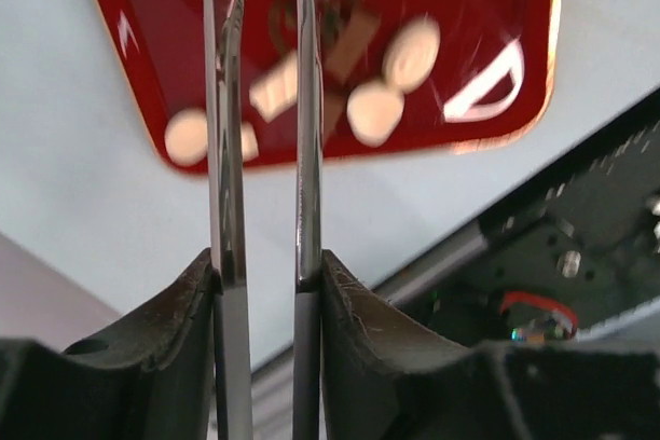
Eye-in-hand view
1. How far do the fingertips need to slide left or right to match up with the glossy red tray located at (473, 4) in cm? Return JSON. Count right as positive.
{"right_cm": 10.9}
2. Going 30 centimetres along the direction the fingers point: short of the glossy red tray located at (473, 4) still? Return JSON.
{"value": false}
